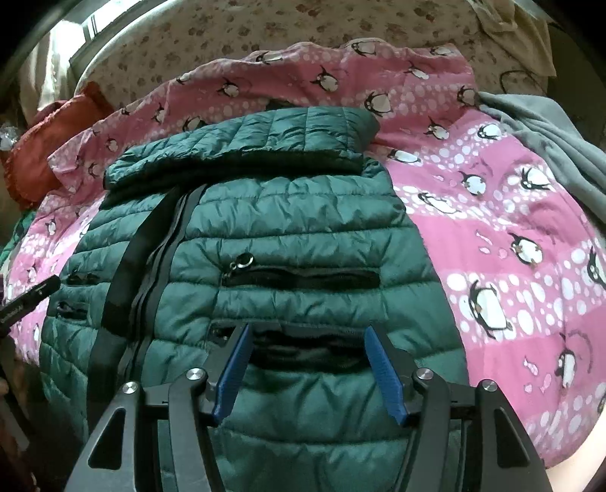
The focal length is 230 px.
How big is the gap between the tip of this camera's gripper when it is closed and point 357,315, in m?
0.03

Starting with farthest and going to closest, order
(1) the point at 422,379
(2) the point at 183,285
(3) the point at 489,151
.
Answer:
(3) the point at 489,151, (2) the point at 183,285, (1) the point at 422,379

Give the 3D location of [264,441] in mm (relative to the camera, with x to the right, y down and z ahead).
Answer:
(-22, 94, 99)

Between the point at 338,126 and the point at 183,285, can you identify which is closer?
the point at 183,285

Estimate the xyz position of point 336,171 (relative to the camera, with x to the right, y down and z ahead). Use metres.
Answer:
(0.034, -0.101, 0.231)

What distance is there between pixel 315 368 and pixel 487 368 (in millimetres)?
136

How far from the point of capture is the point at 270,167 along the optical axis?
234mm

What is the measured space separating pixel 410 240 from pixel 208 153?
0.769ft

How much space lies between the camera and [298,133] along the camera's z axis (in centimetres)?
24.5

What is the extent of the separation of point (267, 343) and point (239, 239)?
8.7 centimetres

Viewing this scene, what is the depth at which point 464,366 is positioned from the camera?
0.340 ft

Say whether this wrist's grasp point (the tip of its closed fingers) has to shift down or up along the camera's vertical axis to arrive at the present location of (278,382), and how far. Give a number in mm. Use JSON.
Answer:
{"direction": "down", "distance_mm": 26}

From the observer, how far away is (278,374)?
11.8cm

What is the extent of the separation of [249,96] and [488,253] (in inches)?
17.88

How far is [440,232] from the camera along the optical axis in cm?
19.9

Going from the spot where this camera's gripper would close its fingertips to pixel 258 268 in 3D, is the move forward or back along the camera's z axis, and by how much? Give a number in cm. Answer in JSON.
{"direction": "forward", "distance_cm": 3.0}

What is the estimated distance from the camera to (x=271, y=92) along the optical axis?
1.105 ft

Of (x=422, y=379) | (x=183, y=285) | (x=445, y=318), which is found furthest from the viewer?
(x=183, y=285)

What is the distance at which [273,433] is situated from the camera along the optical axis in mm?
101

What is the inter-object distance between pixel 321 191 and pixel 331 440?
0.19 m

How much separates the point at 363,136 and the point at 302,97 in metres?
0.17

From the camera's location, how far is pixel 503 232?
0.20 meters

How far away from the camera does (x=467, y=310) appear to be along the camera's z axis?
0.494 ft

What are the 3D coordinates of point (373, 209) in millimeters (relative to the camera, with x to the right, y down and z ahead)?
(54, -46, 175)

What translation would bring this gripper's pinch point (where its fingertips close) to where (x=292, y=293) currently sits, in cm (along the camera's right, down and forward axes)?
(-0.9, -2.0, 1.9)

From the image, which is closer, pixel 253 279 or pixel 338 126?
pixel 253 279

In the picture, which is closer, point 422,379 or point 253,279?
point 422,379
